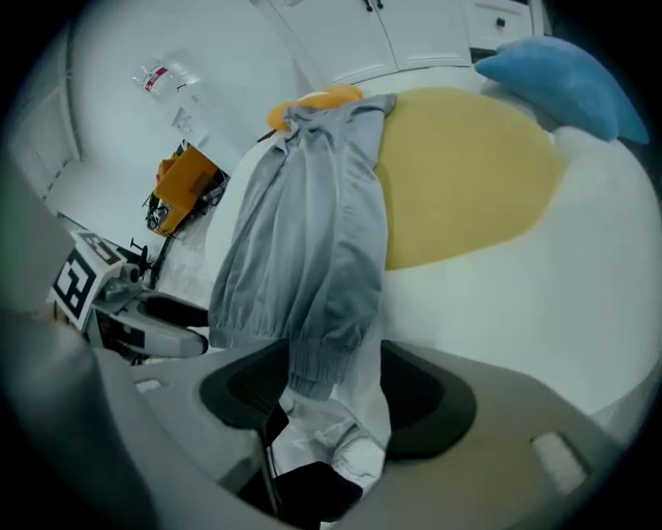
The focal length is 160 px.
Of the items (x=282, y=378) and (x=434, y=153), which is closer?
(x=282, y=378)

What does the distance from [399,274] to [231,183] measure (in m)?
0.429

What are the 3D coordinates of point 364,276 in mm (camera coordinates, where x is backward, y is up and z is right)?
(-122, -8, 26)

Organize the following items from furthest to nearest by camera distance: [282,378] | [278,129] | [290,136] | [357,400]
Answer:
[278,129], [290,136], [357,400], [282,378]

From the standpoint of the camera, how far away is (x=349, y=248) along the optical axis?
0.129 metres

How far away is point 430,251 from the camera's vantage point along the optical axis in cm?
10.4

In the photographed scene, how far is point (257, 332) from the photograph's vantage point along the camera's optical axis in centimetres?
13.2

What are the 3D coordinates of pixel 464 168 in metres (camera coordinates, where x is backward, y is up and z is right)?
(-0.098, 0.086, 0.116)

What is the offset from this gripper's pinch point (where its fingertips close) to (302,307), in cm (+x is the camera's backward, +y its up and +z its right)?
(-1.8, 1.9, -1.7)

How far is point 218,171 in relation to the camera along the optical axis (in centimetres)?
127.0

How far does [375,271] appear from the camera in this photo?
0.394 feet

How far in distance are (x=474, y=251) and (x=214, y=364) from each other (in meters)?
0.161

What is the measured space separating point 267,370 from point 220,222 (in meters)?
0.324

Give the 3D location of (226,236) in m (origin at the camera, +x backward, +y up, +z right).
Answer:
(-0.251, 0.055, -0.194)

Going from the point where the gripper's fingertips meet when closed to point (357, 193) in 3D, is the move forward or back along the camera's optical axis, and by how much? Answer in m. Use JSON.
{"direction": "forward", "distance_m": 0.024}

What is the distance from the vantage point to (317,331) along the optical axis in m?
0.127

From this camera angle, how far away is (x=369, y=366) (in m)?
0.110

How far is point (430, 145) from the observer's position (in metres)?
0.115

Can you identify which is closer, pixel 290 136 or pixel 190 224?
pixel 290 136

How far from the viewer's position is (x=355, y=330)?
0.116 metres

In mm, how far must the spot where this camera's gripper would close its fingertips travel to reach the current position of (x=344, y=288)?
43

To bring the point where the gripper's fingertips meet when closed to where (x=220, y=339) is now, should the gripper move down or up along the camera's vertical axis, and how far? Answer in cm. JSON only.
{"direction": "down", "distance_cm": 2.5}

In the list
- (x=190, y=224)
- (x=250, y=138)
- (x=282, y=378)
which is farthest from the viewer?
(x=190, y=224)

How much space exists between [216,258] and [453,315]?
0.340 metres

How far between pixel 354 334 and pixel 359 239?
7.6 cm

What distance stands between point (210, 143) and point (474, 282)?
158.3 cm

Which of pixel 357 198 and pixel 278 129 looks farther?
pixel 278 129
